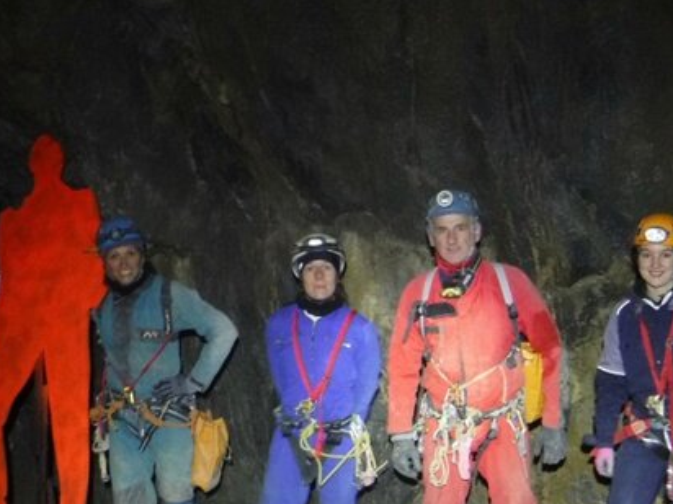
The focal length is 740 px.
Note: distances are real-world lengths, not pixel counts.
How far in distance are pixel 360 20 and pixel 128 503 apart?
3.92 meters

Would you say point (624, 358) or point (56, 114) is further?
point (56, 114)

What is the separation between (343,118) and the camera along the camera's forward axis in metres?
5.78

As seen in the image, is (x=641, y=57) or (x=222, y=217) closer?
(x=641, y=57)

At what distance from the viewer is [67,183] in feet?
21.3

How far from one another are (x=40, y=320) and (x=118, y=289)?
2.72 feet

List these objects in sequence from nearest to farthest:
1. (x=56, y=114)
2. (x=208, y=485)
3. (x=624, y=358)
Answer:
(x=624, y=358)
(x=208, y=485)
(x=56, y=114)

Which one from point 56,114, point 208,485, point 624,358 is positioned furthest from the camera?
point 56,114

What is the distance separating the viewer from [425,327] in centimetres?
489

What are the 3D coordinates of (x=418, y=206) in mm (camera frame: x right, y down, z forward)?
(647, -347, 5757)

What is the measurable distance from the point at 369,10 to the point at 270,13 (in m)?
0.76

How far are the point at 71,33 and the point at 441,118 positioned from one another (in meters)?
3.09

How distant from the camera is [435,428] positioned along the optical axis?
4.81 metres

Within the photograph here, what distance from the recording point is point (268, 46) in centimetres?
584

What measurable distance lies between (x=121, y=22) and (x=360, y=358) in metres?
3.43

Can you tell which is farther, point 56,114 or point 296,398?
point 56,114

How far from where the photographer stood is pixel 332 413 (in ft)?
16.6

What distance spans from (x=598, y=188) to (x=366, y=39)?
2.02 metres

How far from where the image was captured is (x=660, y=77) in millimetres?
4998

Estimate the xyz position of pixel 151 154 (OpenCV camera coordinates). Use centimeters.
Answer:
(-151, -79, 646)

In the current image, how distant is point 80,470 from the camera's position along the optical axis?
18.9 ft

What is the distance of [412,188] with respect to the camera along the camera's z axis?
226 inches

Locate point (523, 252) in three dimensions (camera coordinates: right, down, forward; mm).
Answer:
(1457, 1, 5653)
